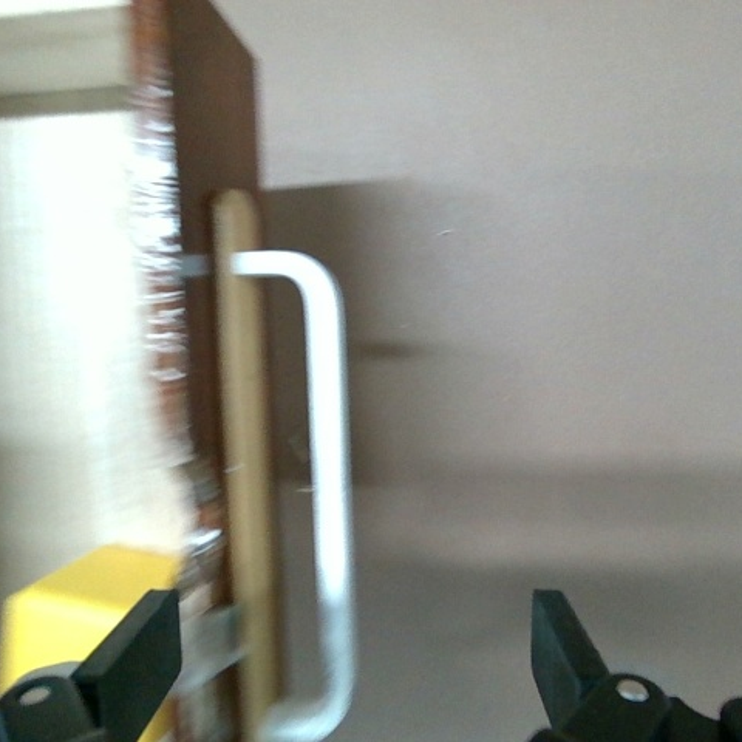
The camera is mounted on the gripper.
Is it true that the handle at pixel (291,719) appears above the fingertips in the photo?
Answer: no
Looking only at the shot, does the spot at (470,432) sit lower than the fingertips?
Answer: no
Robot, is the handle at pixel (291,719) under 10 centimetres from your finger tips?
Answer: yes
